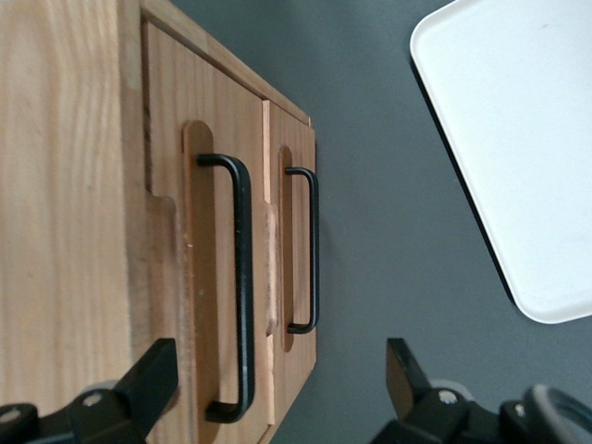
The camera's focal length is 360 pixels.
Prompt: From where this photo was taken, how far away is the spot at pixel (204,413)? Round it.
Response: The z-distance from the camera to the spot at pixel (204,413) is 22 cm.

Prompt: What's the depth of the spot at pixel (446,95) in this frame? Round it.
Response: The camera sees the spot at pixel (446,95) at a depth of 42 cm.

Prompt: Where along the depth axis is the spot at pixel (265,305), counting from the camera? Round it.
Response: The spot at pixel (265,305) lies at roughly 34 cm from the camera.

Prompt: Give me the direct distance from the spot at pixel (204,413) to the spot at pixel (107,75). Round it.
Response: The distance separating the spot at pixel (204,413) and the spot at pixel (107,75) is roughly 20 cm.

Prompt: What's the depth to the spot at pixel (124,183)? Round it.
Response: The z-distance from the camera to the spot at pixel (124,183) is 17 cm.

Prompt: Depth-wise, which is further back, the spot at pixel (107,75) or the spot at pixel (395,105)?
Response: Between the spot at pixel (107,75) and the spot at pixel (395,105), the more distant from the lens is the spot at pixel (395,105).

